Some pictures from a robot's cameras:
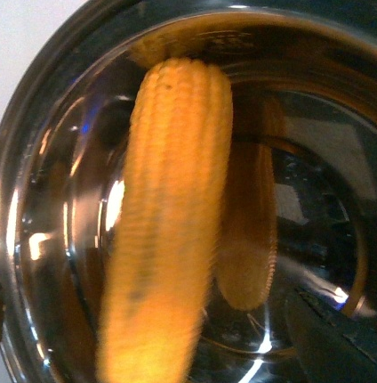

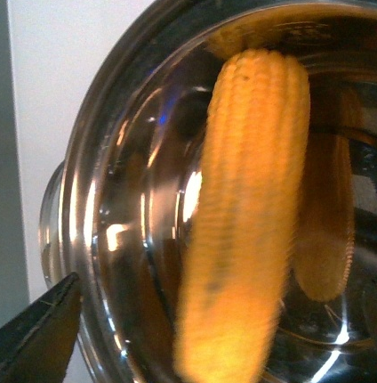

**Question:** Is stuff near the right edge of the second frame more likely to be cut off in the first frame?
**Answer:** no

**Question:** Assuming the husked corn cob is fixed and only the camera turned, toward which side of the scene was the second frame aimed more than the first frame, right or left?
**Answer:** left

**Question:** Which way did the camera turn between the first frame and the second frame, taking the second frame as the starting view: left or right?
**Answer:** right

